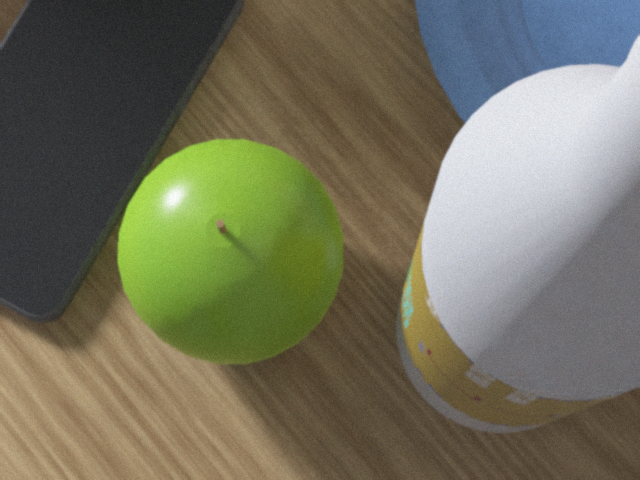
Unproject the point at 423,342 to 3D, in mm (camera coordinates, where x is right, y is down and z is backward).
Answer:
(31, 30, -388)

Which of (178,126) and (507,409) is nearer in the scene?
(507,409)

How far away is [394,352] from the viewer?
1.582 ft

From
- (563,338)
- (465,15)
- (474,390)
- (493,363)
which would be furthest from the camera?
(465,15)

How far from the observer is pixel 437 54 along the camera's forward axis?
0.486 metres

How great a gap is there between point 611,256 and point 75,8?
11.99 inches

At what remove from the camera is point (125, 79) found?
49.6cm

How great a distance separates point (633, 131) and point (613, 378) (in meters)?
0.097

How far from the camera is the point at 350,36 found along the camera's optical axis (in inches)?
19.94

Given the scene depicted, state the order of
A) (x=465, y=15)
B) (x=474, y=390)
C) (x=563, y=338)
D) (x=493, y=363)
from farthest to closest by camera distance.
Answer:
(x=465, y=15) > (x=474, y=390) > (x=493, y=363) > (x=563, y=338)

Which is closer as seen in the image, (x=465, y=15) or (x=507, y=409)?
(x=507, y=409)

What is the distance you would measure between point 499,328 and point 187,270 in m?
0.154

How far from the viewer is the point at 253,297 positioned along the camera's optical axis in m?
0.420

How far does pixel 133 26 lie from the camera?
19.68 inches

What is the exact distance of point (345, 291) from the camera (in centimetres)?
48.7

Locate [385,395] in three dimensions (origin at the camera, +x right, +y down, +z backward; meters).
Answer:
(0.024, 0.057, -0.479)

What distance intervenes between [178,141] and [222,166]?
0.075 m

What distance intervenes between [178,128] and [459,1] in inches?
4.59

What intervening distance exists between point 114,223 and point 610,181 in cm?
28.9

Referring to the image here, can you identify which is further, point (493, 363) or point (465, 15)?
point (465, 15)

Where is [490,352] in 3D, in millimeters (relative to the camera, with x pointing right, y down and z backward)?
(39, 26, -303)

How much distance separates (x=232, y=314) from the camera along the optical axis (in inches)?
16.59

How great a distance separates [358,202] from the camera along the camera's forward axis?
0.494m
